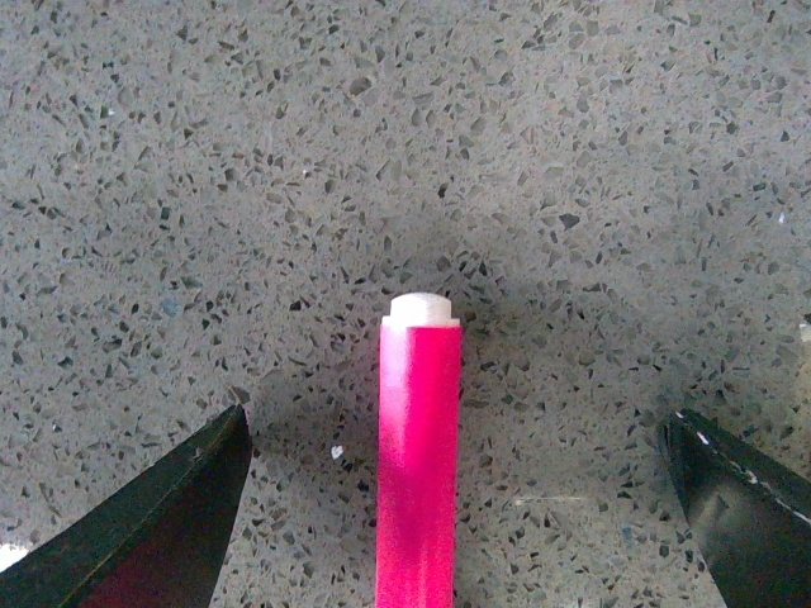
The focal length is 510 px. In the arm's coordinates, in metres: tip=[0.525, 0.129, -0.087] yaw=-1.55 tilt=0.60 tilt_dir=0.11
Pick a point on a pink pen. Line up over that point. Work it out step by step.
Pink pen: pixel (421, 338)
Spot straight below the gripper: (446, 423)
Offset right in the picture ≈ -0.005 m
Offset up in the picture ≈ 0.016 m
Picture right, in the arm's axes = (cos(yaw), sin(yaw)) = (cos(-1.55), sin(-1.55)) = (0.021, -1.000)
Picture up, in the arm's axes = (-sin(yaw), cos(yaw)) = (1.000, 0.021)
Move = offset right × picture right + offset up × picture up = -0.005 × (0.021, -1.000) + 0.016 × (1.000, 0.021) = (0.016, 0.005) m
Goal = tip + move = (0.525, 0.129) + (0.016, 0.005) = (0.541, 0.134) m
Length of the move = √(0.016² + 0.005²) = 0.017 m
Already lined up (within 0.02 m)? 0.017 < 0.02, so yes
